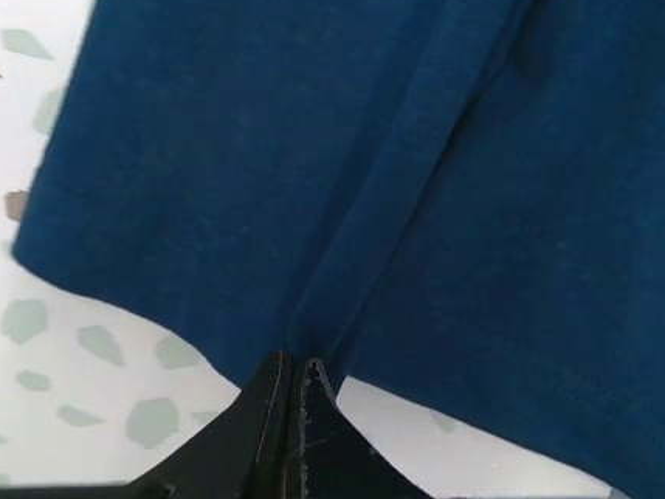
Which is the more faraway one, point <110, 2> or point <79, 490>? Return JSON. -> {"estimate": "point <110, 2>"}
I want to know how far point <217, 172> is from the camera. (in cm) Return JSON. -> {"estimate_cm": 17.2}
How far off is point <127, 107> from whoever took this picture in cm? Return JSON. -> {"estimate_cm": 16.7}
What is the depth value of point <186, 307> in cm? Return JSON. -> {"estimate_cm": 17.9}
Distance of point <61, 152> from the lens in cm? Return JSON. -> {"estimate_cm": 17.0}
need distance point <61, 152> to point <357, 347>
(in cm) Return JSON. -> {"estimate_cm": 10.0}
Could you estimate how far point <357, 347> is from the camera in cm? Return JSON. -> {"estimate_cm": 17.2}
